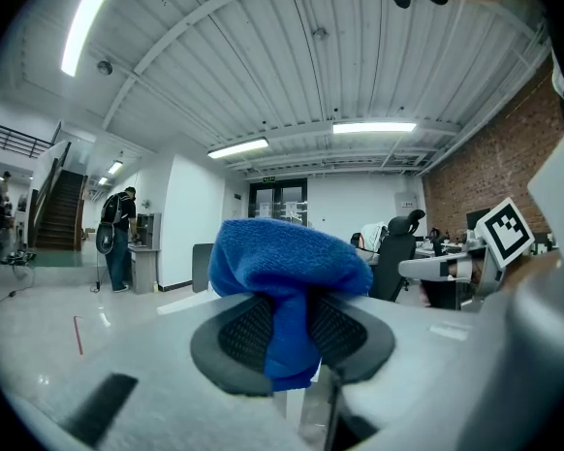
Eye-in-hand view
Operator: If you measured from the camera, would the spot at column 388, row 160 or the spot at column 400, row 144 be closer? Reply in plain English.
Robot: The closer one is the spot at column 400, row 144.
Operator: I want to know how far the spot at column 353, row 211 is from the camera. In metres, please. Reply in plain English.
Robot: I'd say 3.55 m.
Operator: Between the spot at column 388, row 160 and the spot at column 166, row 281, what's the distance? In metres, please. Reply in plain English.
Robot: roughly 5.25 m
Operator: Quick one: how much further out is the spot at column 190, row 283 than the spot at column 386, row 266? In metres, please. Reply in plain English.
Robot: Something like 1.70 m.
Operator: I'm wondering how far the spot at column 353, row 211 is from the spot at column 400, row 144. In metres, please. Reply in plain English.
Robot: 1.92 m
